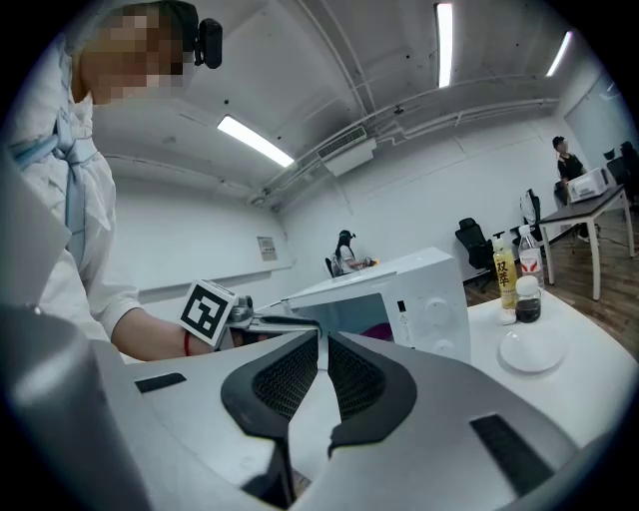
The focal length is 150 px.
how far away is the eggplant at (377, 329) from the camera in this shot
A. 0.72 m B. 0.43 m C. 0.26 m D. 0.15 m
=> B. 0.43 m
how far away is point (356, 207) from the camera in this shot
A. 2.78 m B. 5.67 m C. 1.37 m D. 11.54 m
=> A. 2.78 m
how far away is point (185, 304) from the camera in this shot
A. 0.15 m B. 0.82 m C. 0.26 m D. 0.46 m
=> A. 0.15 m
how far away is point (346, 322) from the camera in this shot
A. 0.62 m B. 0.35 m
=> A. 0.62 m
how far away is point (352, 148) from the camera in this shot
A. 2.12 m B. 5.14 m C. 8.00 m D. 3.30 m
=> A. 2.12 m
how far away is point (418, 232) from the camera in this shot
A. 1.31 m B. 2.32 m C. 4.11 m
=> B. 2.32 m
